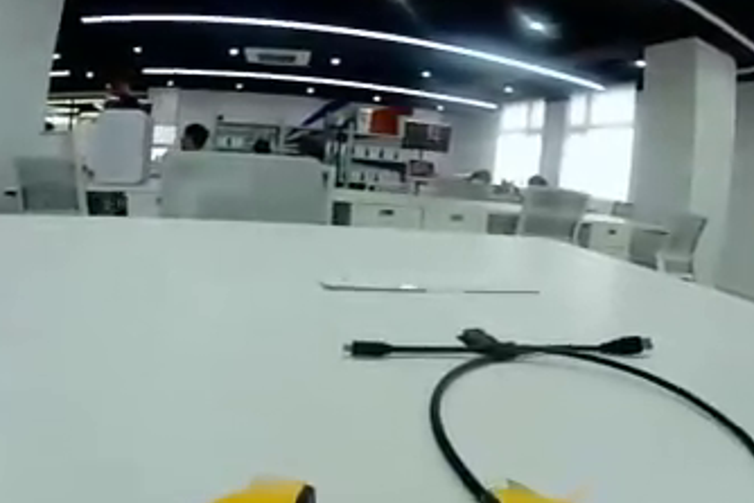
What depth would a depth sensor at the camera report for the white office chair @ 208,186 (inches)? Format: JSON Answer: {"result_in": 45}
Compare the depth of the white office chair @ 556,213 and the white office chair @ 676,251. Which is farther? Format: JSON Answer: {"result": "white office chair @ 676,251"}
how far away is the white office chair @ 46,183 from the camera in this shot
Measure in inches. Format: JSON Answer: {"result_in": 80}
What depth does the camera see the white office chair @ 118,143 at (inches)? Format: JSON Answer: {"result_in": 86}
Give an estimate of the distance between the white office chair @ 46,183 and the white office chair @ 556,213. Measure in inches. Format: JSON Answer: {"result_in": 116}
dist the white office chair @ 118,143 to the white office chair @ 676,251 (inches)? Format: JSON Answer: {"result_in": 151}
